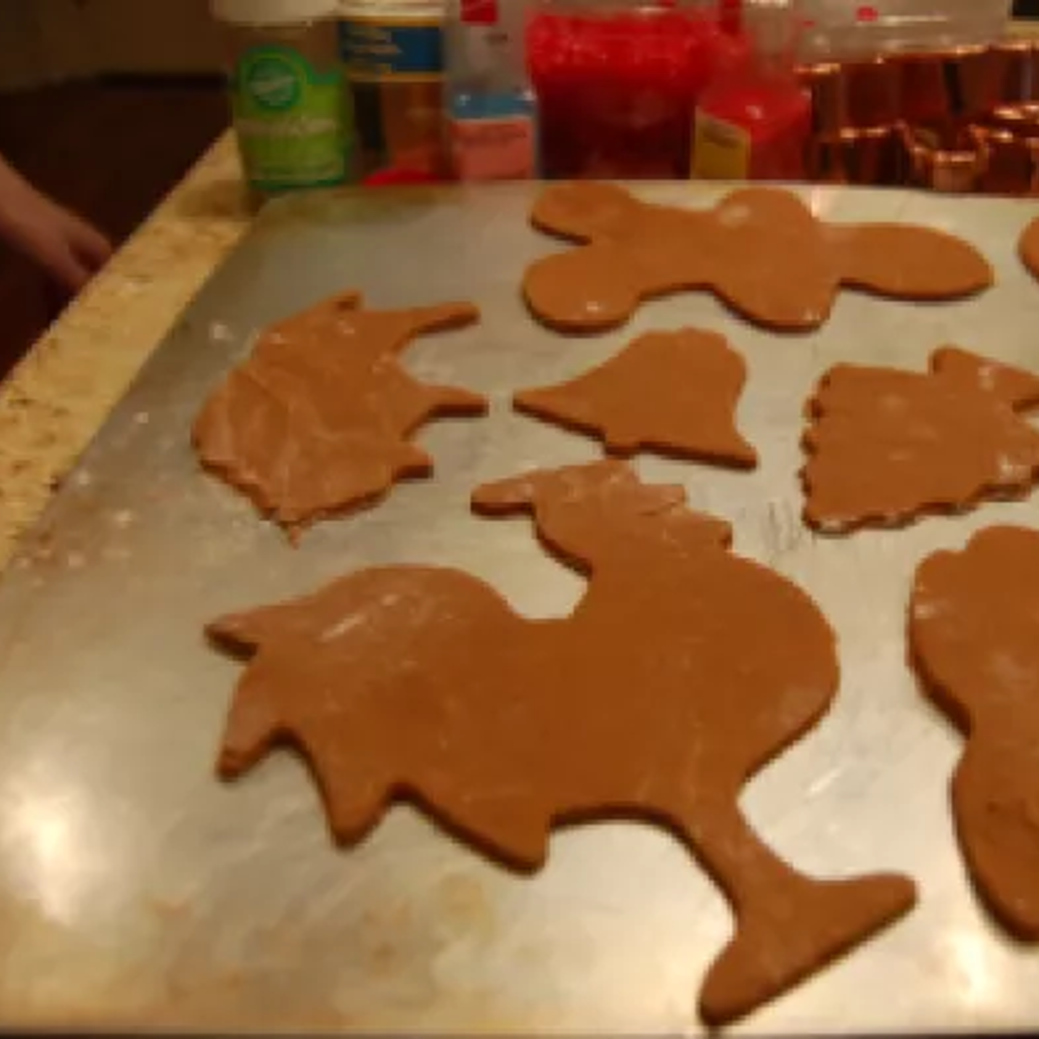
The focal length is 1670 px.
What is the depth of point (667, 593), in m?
0.359
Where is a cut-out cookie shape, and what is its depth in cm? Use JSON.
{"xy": [575, 707], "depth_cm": 33.2}
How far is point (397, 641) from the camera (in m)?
0.342
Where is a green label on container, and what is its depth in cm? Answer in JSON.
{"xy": [292, 120], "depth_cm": 46.7}
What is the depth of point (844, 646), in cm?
35.3
